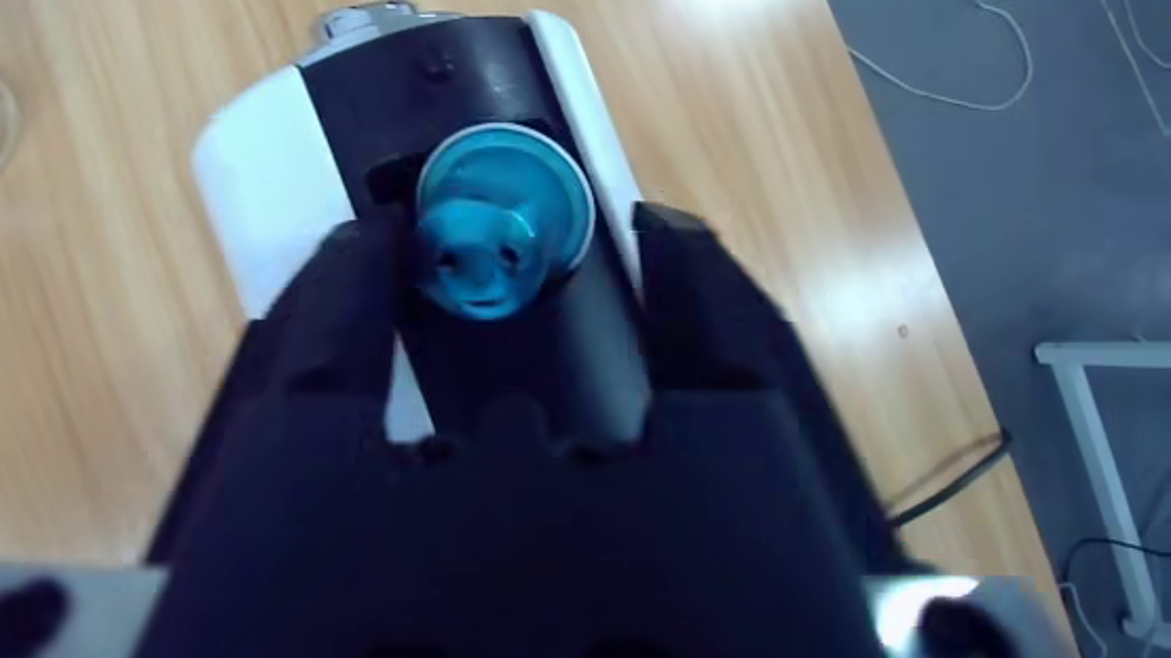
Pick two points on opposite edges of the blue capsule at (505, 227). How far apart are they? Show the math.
Physical span ≈ 3.4 cm
Endpoints: (505, 123), (505, 318)
Span in the image = 318 − 123 = 195 px
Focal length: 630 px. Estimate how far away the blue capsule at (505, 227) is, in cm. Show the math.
Distance = focal length × physical span / span in the image = 630 × 3.4 / 195 = 11.0 cm
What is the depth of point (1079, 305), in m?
1.58
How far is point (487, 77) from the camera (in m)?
0.13
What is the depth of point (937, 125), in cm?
152.5
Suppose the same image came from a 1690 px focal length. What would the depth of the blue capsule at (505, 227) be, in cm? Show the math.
Distance = focal length × physical span / span in the image = 1690 × 3.4 / 195 = 29.5 cm
